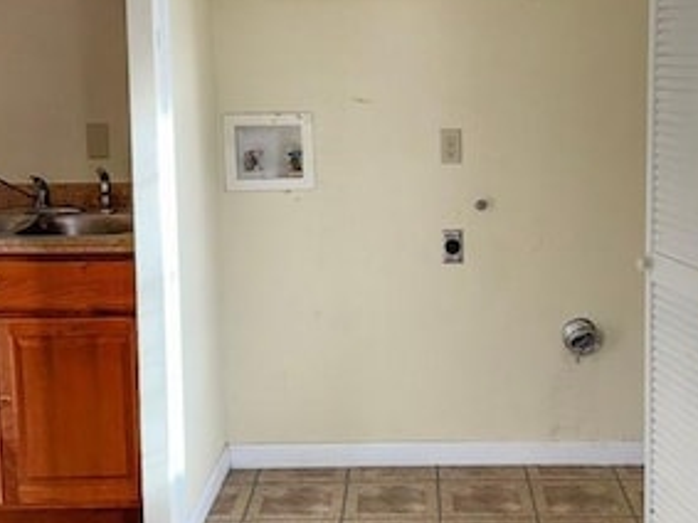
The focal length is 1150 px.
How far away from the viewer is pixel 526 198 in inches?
145

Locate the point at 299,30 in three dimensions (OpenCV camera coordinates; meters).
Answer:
(-0.15, -0.73, 3.63)

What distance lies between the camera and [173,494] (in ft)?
10.3

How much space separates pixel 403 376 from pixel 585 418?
631 mm

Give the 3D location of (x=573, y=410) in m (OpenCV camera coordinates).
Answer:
(0.76, 0.50, 3.82)

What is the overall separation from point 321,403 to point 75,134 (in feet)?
3.88

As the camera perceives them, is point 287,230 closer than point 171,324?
No

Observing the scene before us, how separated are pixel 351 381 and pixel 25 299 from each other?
1.14 m

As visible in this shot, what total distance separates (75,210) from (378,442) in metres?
1.25

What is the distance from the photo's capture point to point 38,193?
367 centimetres

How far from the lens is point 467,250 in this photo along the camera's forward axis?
3741 mm

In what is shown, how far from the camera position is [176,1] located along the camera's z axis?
310 cm

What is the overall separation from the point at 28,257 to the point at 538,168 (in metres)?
1.58

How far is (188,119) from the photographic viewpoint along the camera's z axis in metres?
3.29

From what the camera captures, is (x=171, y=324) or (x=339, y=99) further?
(x=339, y=99)

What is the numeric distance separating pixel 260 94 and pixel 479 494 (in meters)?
1.45

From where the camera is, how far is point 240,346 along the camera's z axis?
385 centimetres

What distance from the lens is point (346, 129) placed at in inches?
145

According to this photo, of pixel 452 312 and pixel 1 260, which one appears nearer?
pixel 1 260

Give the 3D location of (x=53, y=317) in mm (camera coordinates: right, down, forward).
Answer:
(-799, 149, 3198)

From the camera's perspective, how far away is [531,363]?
3805 mm
